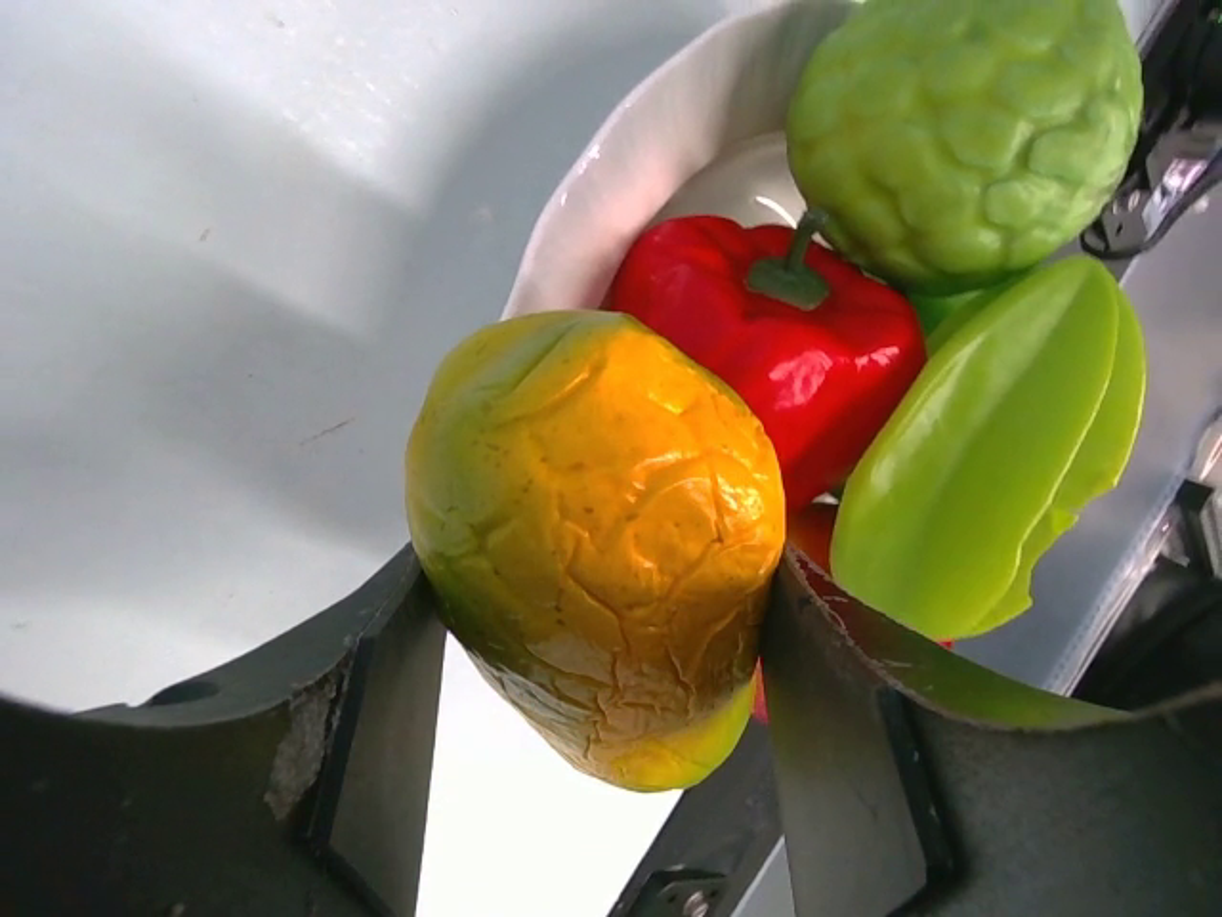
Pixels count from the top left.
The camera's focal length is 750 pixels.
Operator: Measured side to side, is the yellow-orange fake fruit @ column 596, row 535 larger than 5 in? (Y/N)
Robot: N.
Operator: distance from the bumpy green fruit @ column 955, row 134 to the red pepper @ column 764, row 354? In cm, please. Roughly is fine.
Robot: 6 cm.
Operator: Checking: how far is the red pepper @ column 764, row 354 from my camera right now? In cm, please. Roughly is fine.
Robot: 16 cm.
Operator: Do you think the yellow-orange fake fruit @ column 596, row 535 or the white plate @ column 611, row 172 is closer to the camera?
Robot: The yellow-orange fake fruit.
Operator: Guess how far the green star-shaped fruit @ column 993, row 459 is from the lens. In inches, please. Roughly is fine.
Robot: 6 in.
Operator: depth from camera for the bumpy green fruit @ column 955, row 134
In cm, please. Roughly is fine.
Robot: 15 cm.
